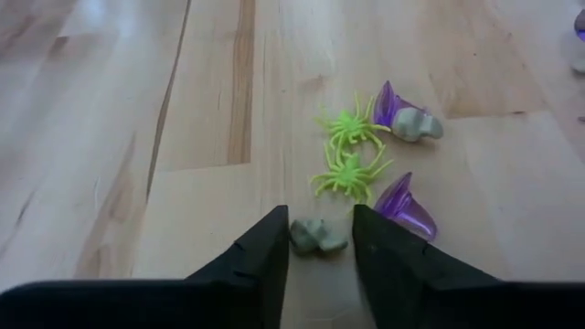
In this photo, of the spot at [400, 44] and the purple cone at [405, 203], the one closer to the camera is the purple cone at [405, 203].
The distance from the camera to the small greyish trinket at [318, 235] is 10.5 centimeters.
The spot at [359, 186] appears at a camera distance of 11.4 centimeters.
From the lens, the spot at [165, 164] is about 13.2 centimeters away.
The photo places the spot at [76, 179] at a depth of 13.2 centimeters.
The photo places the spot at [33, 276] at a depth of 11.2 centimeters.
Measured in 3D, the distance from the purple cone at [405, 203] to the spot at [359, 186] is 1.8 centimeters.
